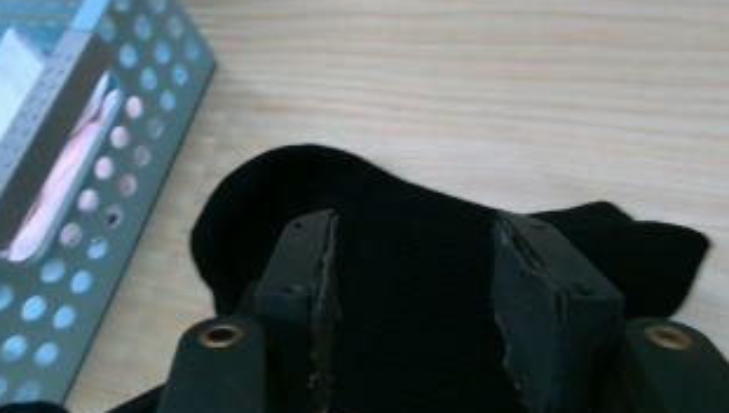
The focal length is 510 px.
**Next, the distance between the surface at (181,48) and the surface at (130,116).**
approximately 0.05 m

**Can you measure the surface at (43,371) to the surface at (472,411)?**
approximately 0.16 m

**How far do you reckon the surface at (312,111) is from the surface at (242,12)?**
approximately 0.09 m

**how much further is the surface at (629,29) than the surface at (472,411) from the cam**
approximately 0.06 m

